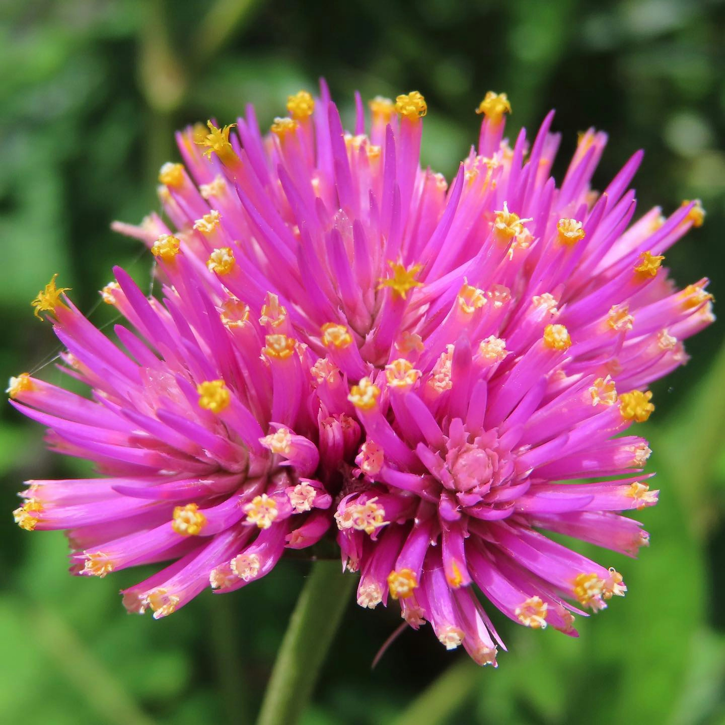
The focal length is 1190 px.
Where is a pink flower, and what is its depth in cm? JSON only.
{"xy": [375, 373], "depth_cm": 4.9}
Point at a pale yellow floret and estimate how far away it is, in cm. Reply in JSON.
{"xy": [48, 298], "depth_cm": 5.0}
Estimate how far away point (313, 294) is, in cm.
4.9
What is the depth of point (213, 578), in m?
0.05
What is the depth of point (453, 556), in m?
0.05
